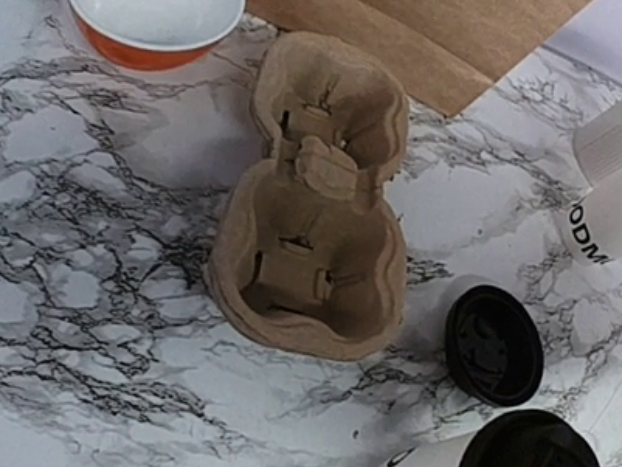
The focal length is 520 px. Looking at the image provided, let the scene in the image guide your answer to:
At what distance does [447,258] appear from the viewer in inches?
15.07

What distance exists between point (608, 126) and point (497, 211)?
19.6 cm

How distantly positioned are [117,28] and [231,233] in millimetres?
178

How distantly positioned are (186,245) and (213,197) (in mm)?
37

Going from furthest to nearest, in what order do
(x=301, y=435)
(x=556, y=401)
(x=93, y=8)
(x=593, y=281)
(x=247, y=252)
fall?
(x=593, y=281) > (x=556, y=401) > (x=93, y=8) > (x=301, y=435) > (x=247, y=252)

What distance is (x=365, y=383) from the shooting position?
1.026 ft

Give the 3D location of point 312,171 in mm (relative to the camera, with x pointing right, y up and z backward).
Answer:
(1, 34, -288)

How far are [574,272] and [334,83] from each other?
0.29 meters

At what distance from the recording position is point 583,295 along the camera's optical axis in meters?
0.44

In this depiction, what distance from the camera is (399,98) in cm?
34.9

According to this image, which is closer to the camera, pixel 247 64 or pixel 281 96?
pixel 281 96

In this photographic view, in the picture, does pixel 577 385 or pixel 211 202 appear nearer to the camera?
pixel 211 202

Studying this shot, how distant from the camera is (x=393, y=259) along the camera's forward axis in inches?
11.41

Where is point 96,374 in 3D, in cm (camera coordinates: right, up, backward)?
(-11.2, -7.2, -25.1)

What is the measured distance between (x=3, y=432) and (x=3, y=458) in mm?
13

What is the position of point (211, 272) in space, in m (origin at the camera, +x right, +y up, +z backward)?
(-0.049, -0.019, -0.253)

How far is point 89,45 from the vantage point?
1.063 feet

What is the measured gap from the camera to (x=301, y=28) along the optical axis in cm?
40.1

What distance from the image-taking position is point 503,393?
1.105 ft

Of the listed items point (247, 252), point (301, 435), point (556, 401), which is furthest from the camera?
point (556, 401)

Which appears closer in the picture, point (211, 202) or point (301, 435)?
point (301, 435)

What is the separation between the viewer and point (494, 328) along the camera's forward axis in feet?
1.22

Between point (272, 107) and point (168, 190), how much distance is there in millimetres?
80
